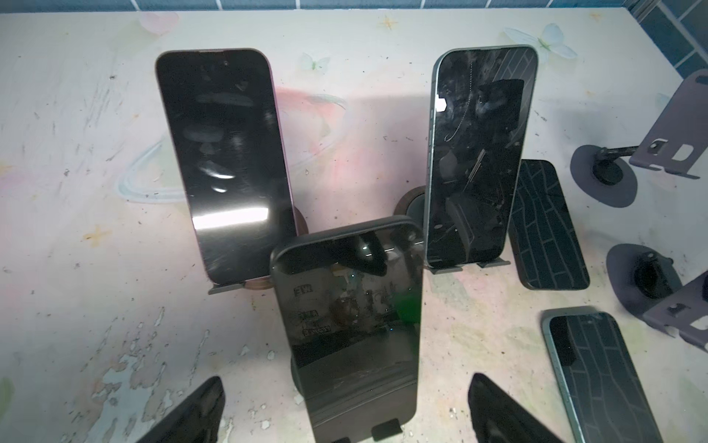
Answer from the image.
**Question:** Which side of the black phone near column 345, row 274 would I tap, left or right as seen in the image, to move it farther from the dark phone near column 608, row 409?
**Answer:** Right.

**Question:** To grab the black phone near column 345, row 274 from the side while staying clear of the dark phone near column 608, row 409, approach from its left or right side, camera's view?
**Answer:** Left.

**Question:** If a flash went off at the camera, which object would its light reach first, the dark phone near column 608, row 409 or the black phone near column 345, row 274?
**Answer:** The black phone.

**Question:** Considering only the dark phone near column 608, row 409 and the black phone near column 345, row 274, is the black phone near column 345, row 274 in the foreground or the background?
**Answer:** The foreground.

